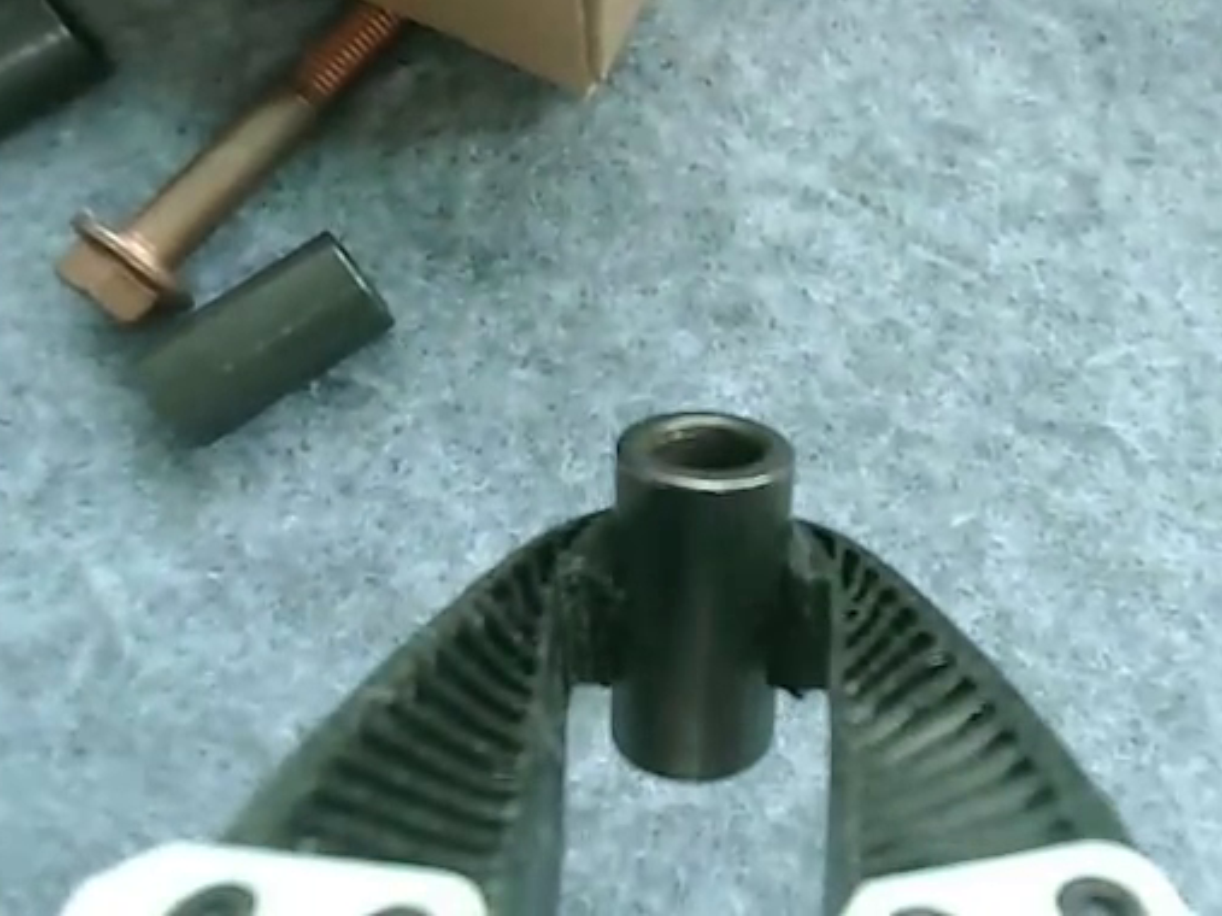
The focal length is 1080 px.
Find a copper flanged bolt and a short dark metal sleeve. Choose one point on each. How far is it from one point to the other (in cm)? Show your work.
Copper flanged bolt: at (121, 266), depth: about 16.2 cm
Short dark metal sleeve: at (278, 331), depth: about 16.2 cm
Offset in the image plane: about 2.5 cm
Depth offset = 16.2 - 16.2 = 0.0 cm
Total distance = sqrt(offset in the image plane^2 + depth offset^2) = sqrt(2.5^2 + 0.0^2) = 2.5 cm
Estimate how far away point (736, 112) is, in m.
0.192
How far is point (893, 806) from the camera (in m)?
0.082
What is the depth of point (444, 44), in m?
0.191
